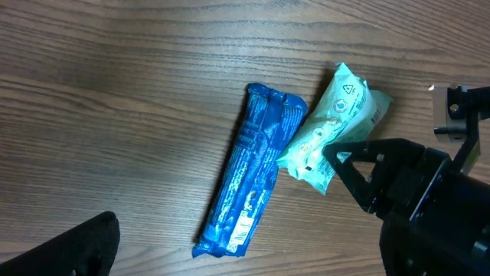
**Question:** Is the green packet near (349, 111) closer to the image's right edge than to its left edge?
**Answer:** yes

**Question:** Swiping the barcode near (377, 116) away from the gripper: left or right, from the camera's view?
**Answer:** right

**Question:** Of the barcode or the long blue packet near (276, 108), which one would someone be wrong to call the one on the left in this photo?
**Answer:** the barcode

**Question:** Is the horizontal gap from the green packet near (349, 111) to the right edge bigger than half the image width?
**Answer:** no

